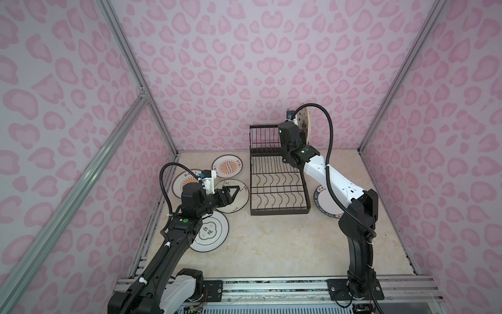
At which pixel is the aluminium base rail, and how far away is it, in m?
(309, 295), 0.738 m
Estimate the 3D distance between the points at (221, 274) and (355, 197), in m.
0.610
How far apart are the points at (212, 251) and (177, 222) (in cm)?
33.0
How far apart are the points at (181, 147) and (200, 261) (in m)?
0.719
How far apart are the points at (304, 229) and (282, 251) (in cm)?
14.6
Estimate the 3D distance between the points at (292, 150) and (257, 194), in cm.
41.2
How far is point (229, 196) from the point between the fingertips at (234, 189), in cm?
9.1
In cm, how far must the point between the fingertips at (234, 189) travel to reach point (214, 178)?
10.3
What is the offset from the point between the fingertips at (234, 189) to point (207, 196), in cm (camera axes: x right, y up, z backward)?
-8.3, -1.7, 9.7
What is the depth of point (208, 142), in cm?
122.5
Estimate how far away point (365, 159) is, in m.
1.239
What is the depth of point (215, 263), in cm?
82.1
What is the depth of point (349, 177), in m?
1.097
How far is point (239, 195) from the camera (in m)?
1.030
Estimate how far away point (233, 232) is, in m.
0.903
